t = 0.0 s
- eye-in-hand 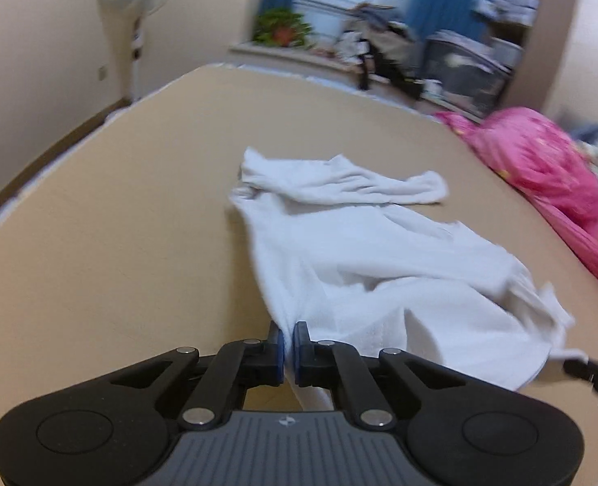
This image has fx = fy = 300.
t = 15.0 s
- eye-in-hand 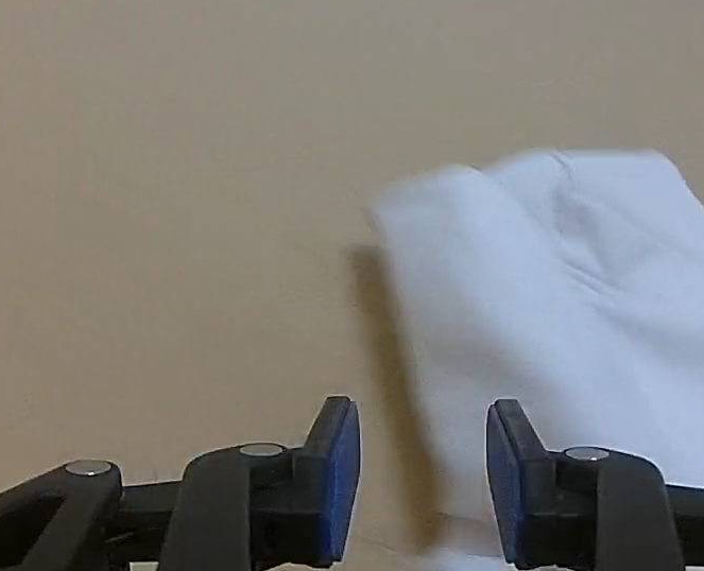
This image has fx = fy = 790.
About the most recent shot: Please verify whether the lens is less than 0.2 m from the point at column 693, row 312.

No

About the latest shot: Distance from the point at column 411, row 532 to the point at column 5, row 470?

0.13 m

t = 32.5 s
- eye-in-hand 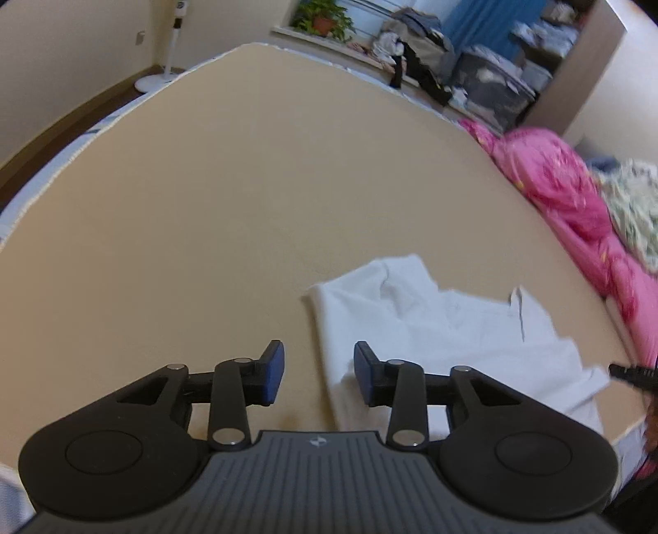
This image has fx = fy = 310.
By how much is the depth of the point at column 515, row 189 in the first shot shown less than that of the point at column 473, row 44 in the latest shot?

0.99 m

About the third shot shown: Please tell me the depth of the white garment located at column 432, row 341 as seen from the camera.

0.32 m

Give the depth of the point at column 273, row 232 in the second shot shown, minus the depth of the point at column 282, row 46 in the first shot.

-1.51 m

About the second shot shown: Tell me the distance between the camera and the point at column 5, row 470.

0.23 m

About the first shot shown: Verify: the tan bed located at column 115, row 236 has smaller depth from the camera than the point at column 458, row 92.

Yes

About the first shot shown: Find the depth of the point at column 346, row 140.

0.70 m

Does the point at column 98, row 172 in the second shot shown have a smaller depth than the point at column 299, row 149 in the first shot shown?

Yes

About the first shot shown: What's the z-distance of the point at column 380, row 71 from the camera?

1.75 m

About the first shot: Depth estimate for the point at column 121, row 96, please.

1.71 m

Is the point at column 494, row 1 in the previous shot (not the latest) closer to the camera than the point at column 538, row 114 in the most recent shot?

Yes

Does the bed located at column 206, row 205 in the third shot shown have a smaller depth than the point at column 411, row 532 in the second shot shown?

No

